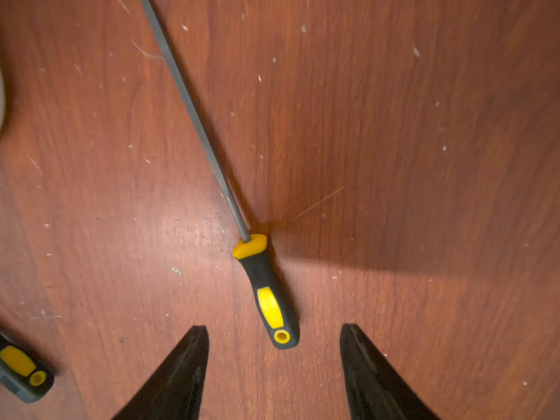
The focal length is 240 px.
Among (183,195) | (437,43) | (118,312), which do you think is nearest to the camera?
(437,43)

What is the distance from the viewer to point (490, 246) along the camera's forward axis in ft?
0.38

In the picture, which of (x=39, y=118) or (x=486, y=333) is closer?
(x=39, y=118)

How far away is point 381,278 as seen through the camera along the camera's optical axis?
0.406 feet

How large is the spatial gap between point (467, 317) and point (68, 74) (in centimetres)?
22.4

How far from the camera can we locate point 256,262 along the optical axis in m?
0.11

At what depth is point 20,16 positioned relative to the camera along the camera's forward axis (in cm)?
9.5

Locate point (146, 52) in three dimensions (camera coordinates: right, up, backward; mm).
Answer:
(-55, 61, -96)

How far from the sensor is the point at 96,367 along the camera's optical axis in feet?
0.53

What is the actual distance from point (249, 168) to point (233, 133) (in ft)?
0.05

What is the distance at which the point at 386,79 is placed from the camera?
9.4 centimetres

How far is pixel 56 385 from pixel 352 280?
0.736ft

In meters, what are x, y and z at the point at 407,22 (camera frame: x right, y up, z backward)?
(0.048, 0.065, -0.088)

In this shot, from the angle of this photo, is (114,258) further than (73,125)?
Yes

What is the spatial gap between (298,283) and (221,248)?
0.04 metres

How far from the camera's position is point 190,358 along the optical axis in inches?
3.03

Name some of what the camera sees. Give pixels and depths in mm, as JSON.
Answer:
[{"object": "handle", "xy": [267, 287], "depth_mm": 115}]

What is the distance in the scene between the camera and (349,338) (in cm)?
8.7
